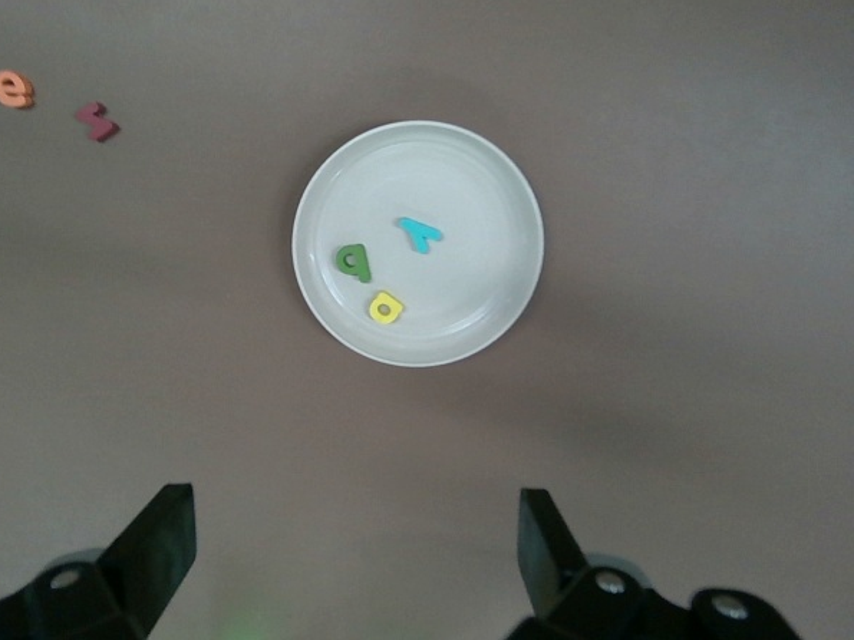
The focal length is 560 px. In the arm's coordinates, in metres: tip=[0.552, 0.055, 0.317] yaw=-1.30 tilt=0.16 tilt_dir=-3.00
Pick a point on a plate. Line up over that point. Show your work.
Plate: at (418, 215)
Going straight down, the gripper lands at: (388, 267)
Offset right in the image ~ 0.024 m
Offset up in the image ~ 0.043 m
Image right, in the arm's axes = (cos(yaw), sin(yaw)) = (cos(-1.30), sin(-1.30)) = (0.267, -0.964)
Image up, in the arm's axes = (-sin(yaw), cos(yaw)) = (0.964, 0.267)
Move = offset right * image right + offset up * image up = 0.024 * (0.267, -0.964) + 0.043 * (0.964, 0.267) = (0.048, -0.012) m
Goal = tip + move = (0.552, 0.055) + (0.048, -0.012) = (0.600, 0.043) m
Length of the move = sqrt(0.048**2 + (-0.012)**2) = 0.049 m
Lined up before moving (within 0.02 m)? 0.049 >= 0.02, so no
